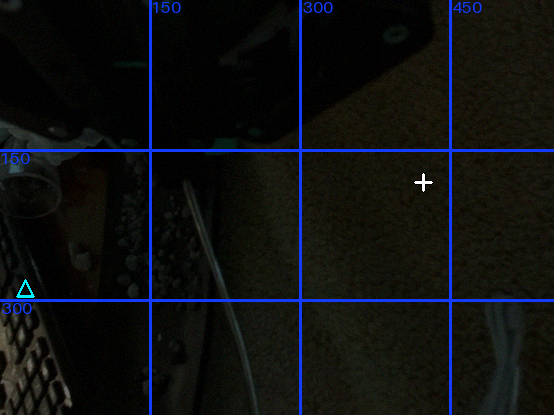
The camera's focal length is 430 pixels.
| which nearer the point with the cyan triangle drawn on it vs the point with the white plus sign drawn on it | The point with the white plus sign drawn on it. |
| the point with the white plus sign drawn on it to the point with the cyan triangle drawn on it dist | 31.2 cm. |
